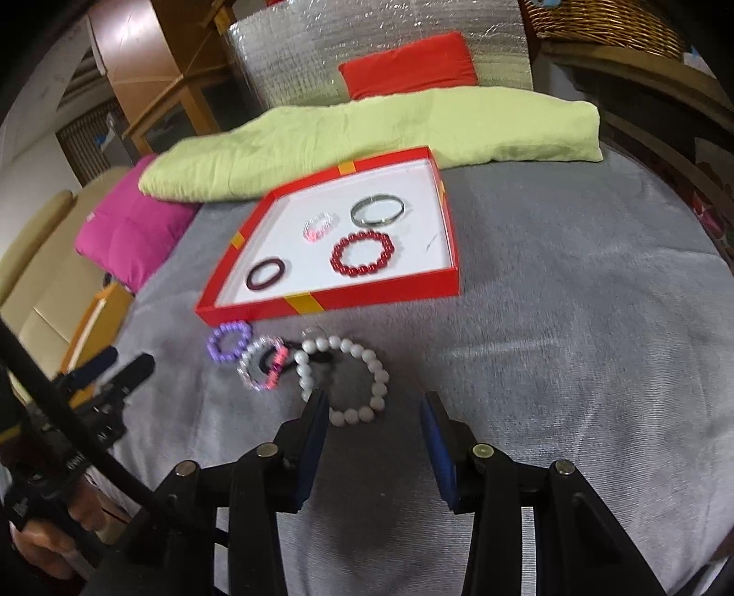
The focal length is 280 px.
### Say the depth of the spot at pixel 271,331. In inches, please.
9.7 inches from the camera.

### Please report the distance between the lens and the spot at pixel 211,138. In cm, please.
About 46.6 centimeters.

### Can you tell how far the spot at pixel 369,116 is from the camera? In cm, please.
37.6 centimeters, roughly.

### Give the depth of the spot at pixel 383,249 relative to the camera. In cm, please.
It's roughly 26.1 centimeters from the lens.

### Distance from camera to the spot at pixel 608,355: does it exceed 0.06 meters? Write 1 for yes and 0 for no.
1

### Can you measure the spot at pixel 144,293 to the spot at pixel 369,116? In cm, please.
I get 52.7 centimeters.

